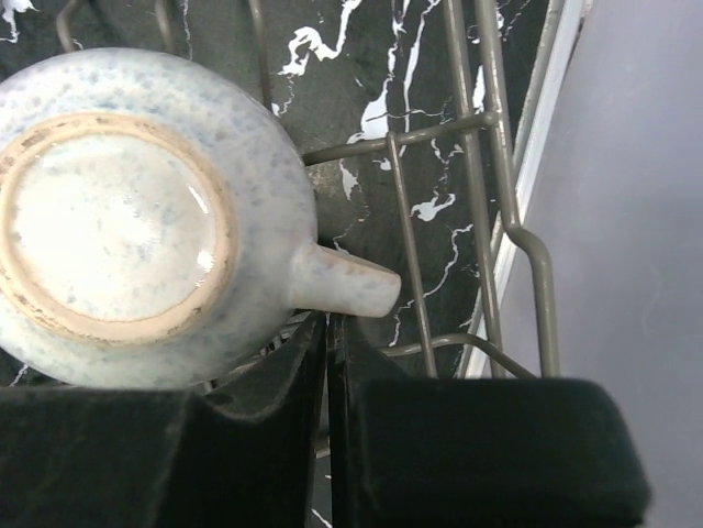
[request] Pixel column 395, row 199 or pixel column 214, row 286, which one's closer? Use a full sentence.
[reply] The nearer to the camera, of pixel column 214, row 286 and pixel column 395, row 199, is pixel column 214, row 286.
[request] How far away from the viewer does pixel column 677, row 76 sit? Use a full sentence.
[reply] From where the picture was taken, pixel column 677, row 76 is about 18.7 centimetres away.
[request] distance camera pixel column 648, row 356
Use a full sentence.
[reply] Along the camera's viewing axis, pixel column 648, row 356 is 17.5 centimetres out.
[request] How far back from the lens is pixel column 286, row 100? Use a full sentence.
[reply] Along the camera's viewing axis, pixel column 286, row 100 is 18.5 centimetres out.
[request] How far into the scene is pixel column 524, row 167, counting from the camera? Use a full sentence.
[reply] The depth of pixel column 524, row 167 is 21.4 centimetres.
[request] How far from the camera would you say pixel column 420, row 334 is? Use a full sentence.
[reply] The range from the camera to pixel column 420, row 334 is 21.9 centimetres.
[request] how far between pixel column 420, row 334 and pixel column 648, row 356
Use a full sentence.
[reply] Pixel column 648, row 356 lies at a distance from pixel column 420, row 334 of about 9.8 centimetres.
